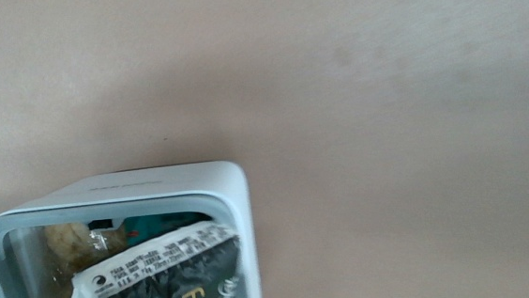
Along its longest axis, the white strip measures 7 cm.
